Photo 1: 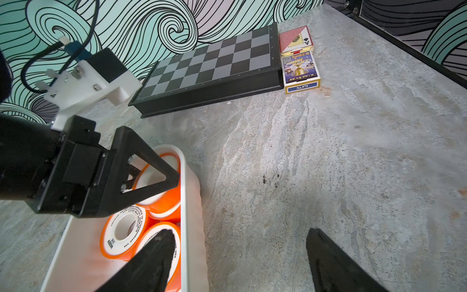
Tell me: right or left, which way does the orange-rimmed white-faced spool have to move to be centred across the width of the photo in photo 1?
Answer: Right.
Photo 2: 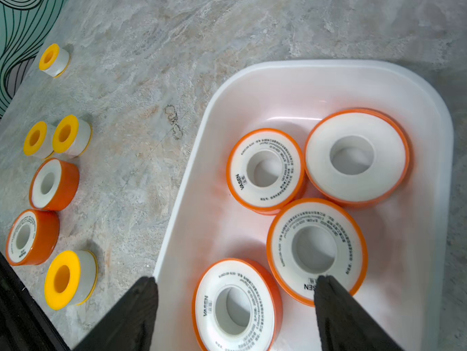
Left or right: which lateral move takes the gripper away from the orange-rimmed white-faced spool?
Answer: Left.
